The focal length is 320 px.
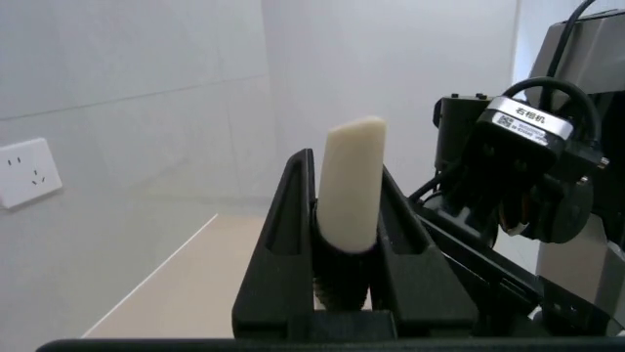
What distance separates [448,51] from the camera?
102.6 centimetres

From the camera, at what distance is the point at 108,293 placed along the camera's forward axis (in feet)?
1.842

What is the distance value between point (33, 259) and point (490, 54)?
125.9 cm

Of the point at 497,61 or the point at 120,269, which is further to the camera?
the point at 497,61

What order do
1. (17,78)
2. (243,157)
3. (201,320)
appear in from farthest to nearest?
(243,157) > (201,320) > (17,78)

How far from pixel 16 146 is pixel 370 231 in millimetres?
513

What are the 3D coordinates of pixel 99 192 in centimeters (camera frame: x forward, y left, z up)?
(52.4, 35.1, -1.8)

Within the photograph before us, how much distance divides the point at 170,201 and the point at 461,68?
0.965 metres

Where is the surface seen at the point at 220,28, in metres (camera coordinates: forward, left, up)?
(0.820, 0.234, 0.395)

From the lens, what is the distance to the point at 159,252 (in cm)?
67.3

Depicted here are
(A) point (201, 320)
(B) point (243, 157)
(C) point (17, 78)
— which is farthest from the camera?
(B) point (243, 157)

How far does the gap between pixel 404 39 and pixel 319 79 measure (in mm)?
305

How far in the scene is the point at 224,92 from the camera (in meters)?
0.856

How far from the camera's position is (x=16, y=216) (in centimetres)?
40.9

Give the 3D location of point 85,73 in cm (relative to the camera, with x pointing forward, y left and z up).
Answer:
(48.5, 34.7, 16.6)

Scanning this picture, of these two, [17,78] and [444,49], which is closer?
[17,78]

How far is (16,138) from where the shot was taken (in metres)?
0.406

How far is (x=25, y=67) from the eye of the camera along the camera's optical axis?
1.366 feet

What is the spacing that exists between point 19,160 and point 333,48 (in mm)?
904

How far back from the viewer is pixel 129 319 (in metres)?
0.556

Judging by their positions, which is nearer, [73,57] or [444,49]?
[73,57]

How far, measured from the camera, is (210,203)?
33.17 inches

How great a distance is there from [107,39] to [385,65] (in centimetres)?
81.2
